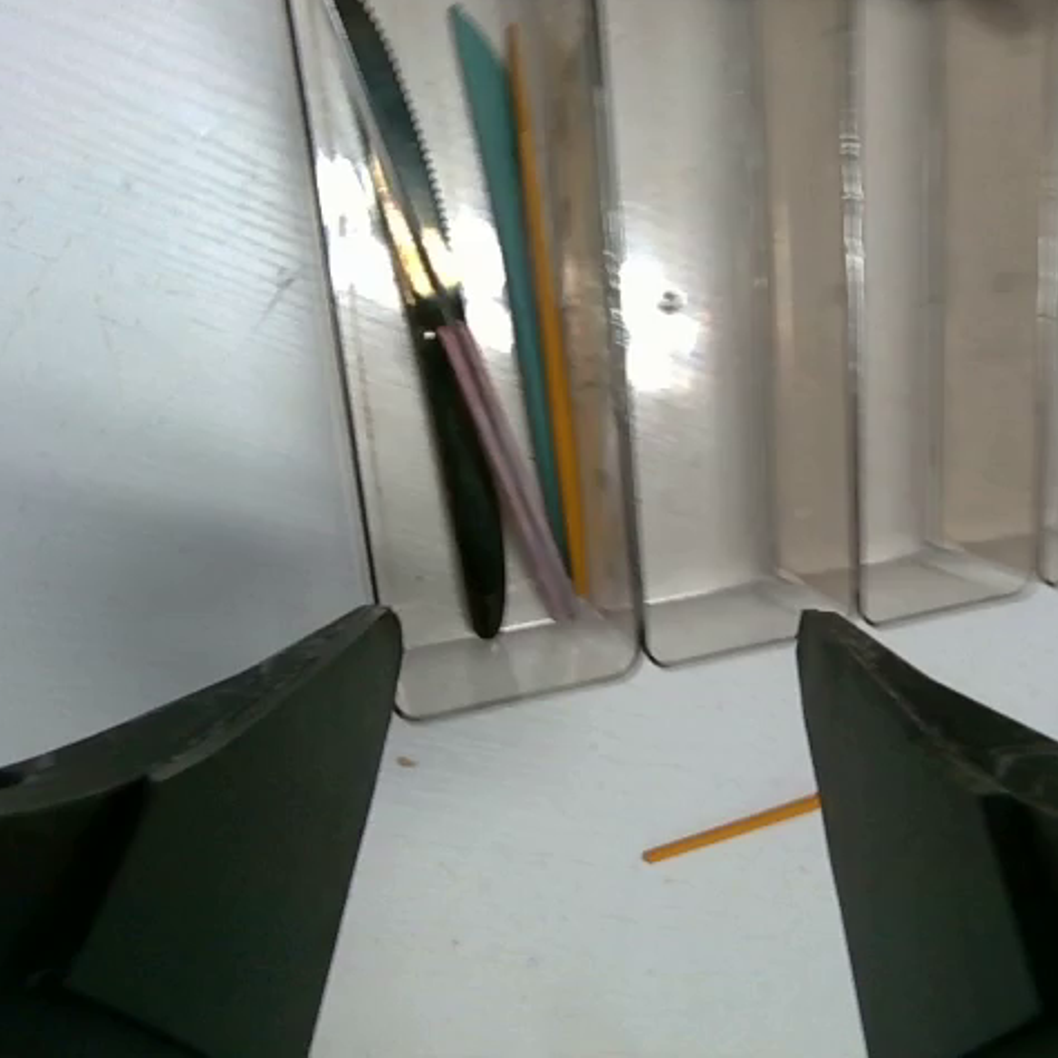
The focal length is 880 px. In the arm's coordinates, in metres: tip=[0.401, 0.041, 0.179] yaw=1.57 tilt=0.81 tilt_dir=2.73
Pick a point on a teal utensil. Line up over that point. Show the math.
Teal utensil: at (481, 65)
Spot straight below the gripper: (431, 508)
Error right in the image ≈ 0.019 m
Error up in the image ≈ 0.142 m
Image right, in the arm's axes = (cos(yaw), sin(yaw)) = (cos(1.57), sin(1.57)) = (0.001, 1.000)
Image up, in the arm's axes = (-sin(yaw), cos(yaw)) = (-1.000, 0.001)
Move = error right × image right + error up × image up = 0.019 × (0.001, 1.000) + 0.142 × (-1.000, 0.001) = (-0.142, 0.019) m
Goal = tip + move = (0.401, 0.041) + (-0.142, 0.019) = (0.259, 0.060) m
Distance to move = √((-0.142)² + 0.019²) = 0.143 m
Lined up already (within 0.02 m)? 0.143 ≥ 0.02, so no
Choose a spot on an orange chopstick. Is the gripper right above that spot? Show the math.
Orange chopstick: at (735, 829)
Spot straight below the gripper: (431, 508)
Error right in the image ≈ 0.123 m
Error up in the image ≈ -0.145 m
Image right, in the arm's axes = (cos(yaw), sin(yaw)) = (cos(1.57), sin(1.57)) = (0.001, 1.000)
Image up, in the arm's axes = (-sin(yaw), cos(yaw)) = (-1.000, 0.001)
Move = error right × image right + error up × image up = 0.123 × (0.001, 1.000) + (-0.145) × (-1.000, 0.001) = (0.145, 0.123) m
Goal = tip + move = (0.401, 0.041) + (0.145, 0.123) = (0.546, 0.164) m
Distance to move = √(0.145² + 0.123²) = 0.190 m
Lined up (within 0.02 m)? 0.190 ≥ 0.02, so no
